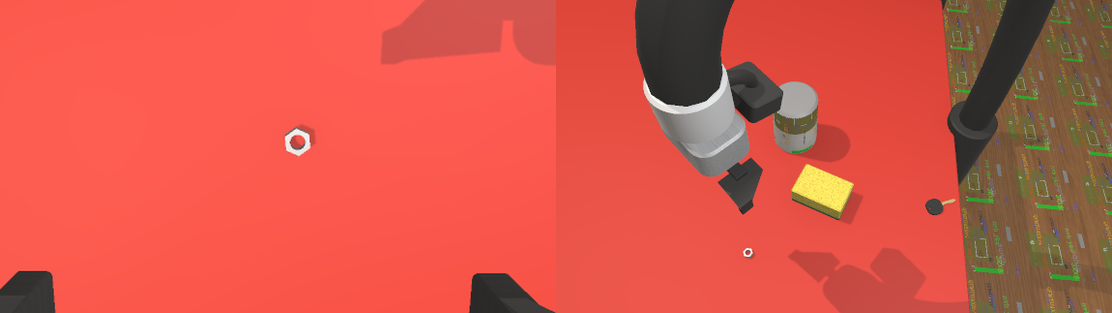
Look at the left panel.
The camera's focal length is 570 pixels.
Can you tell how far the nut near <303, 147> is from the camera? Roughly is fine. Use a full sentence.
The picture puts the nut near <303, 147> at a depth of 30 centimeters.
I'm wondering how far the surface at <183, 275> is from the nut near <303, 147>. Roughly is fine. Use a full sentence.
The distance of the nut near <303, 147> from the surface at <183, 275> is about 10 centimeters.
From where this photo was taken, how far away is the surface at <30, 261>? Roughly is fine. Use a full sentence.
The picture puts the surface at <30, 261> at a depth of 32 centimeters.
Estimate depth: the surface at <162, 155>. Roughly is fine. Use a full sentence.
The surface at <162, 155> sits 31 centimeters from the camera.
Compute the depth of the surface at <103, 255> in camera coordinates. Roughly is fine. Use a full sentence.
In camera coordinates, the surface at <103, 255> has a depth of 32 centimeters.
Please compute the straight-line distance between the surface at <313, 134> and the surface at <103, 255>. Roughly is fine. Use a full sentence.
Measured point to point, the surface at <313, 134> and the surface at <103, 255> are 14 centimeters apart.
Tell me how far it is between the surface at <162, 155> and the surface at <511, 24>. Roughly is fine. Use a full sentence.
From the surface at <162, 155> to the surface at <511, 24> it is 20 centimeters.
